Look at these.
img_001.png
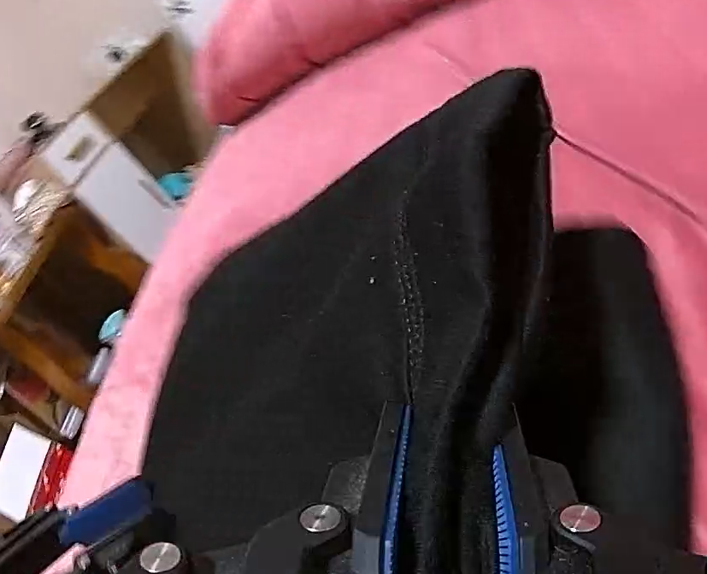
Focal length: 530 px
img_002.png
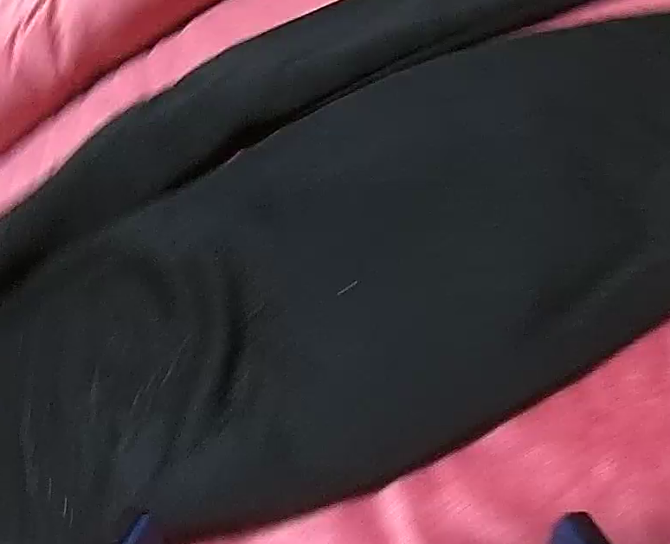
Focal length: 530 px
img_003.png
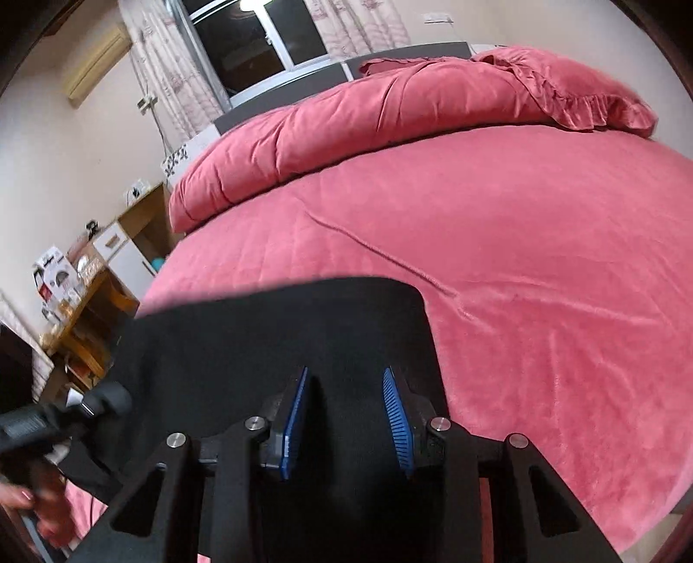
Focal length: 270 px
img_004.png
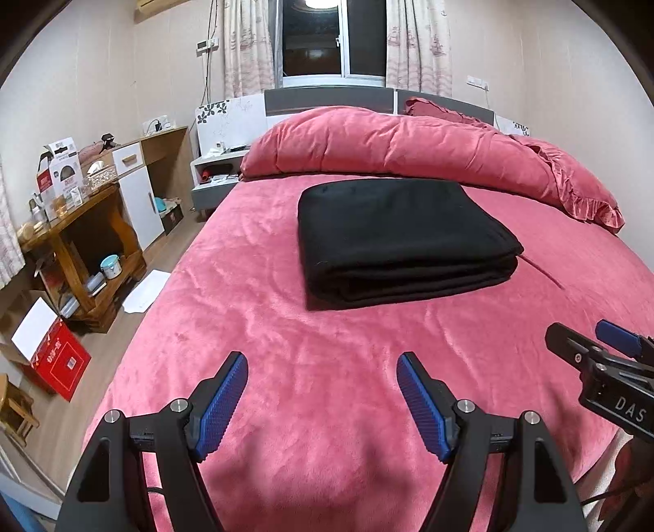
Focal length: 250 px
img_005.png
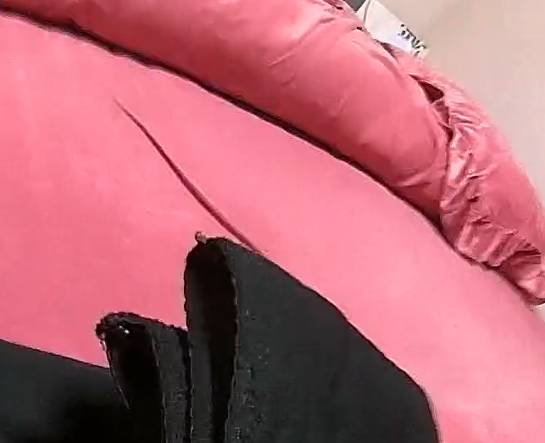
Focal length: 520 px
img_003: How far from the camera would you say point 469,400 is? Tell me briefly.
Estimated at 14.7 centimetres.
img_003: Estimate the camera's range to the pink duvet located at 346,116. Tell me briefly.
Maybe 50.6 centimetres.
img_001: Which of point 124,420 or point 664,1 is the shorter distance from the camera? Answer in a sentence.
I'd say point 664,1.
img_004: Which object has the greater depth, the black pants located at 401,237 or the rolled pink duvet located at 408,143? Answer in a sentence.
It's the rolled pink duvet.
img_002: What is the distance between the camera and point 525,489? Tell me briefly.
Maybe 12.7 centimetres.
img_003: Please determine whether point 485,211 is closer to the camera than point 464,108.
Yes
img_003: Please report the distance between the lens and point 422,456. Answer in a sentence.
Its depth is about 6.8 centimetres.
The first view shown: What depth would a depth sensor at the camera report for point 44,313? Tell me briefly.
Maybe 153.5 centimetres.
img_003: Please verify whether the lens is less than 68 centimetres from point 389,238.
Yes
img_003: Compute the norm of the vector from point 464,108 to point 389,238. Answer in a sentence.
I'd say 48.4 centimetres.
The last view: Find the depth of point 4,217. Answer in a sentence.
The depth is 26.1 centimetres.
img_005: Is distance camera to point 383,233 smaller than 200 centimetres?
Yes
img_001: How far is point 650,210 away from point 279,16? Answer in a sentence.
It's about 62.4 centimetres.
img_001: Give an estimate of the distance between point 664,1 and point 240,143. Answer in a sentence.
That's roughly 61.0 centimetres.
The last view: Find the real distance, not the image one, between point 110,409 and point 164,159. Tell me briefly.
~28.7 centimetres
